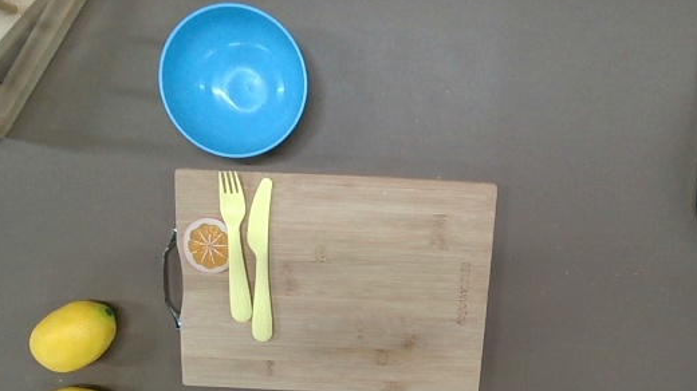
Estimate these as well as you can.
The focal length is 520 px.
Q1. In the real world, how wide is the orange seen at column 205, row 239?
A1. 45 mm

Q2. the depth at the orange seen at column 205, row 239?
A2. 537 mm

